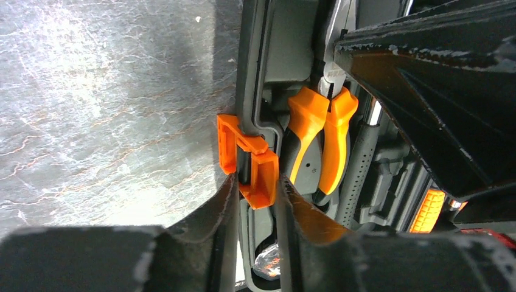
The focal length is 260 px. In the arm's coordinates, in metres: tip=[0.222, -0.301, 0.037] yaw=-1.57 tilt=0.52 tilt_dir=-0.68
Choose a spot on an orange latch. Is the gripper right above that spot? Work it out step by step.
Orange latch: pixel (264, 176)
Going straight down, the gripper lands at: (258, 179)
Error right in the image ≈ -0.002 m
Error up in the image ≈ 0.010 m
Image right, in the arm's axes = (cos(yaw), sin(yaw)) = (cos(-1.57), sin(-1.57)) = (0.001, -1.000)
Image up, in the arm's axes = (-sin(yaw), cos(yaw)) = (1.000, 0.001)
Move = error right × image right + error up × image up = -0.002 × (0.001, -1.000) + 0.010 × (1.000, 0.001) = (0.010, 0.002) m
Target = tip + move = (0.222, -0.301) + (0.010, 0.002) = (0.232, -0.299) m
Length of the move = √(0.010² + 0.002²) = 0.010 m
Lined up (within 0.02 m)? 0.010 < 0.02, so yes
